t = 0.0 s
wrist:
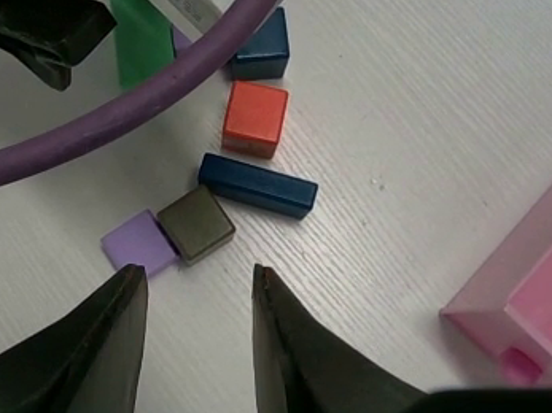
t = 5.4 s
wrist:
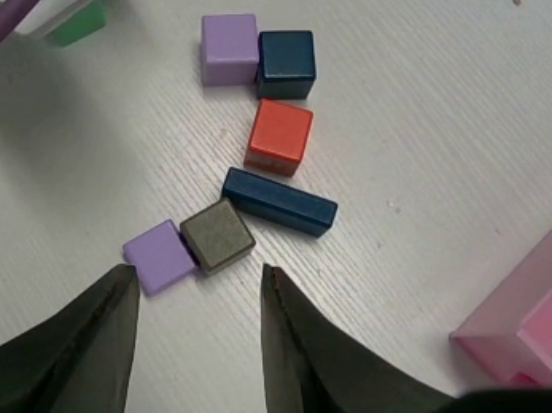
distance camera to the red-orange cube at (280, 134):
330 millimeters
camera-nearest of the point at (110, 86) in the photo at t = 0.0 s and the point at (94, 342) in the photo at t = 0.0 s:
The point at (94, 342) in the photo at t = 0.0 s
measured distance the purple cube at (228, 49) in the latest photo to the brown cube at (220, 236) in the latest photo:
102 millimeters
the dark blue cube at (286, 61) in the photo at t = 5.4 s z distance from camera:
340 millimeters
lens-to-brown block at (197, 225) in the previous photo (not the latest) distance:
305 millimeters
